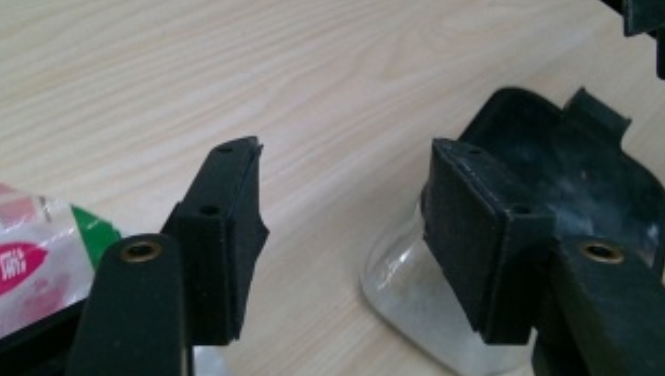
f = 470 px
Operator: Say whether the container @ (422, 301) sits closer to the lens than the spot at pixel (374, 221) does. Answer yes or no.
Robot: Yes
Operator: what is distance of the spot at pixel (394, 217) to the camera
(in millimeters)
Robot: The range from the camera to the spot at pixel (394, 217) is 238 mm.
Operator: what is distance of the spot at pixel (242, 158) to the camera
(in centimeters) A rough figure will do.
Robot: The range from the camera to the spot at pixel (242, 158) is 9 cm.
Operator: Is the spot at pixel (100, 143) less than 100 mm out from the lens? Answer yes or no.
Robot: No
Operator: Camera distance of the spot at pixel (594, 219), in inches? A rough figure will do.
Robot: Measured from the camera, the spot at pixel (594, 219) is 6 in away.
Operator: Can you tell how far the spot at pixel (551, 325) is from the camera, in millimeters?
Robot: From where the picture was taken, the spot at pixel (551, 325) is about 75 mm away.
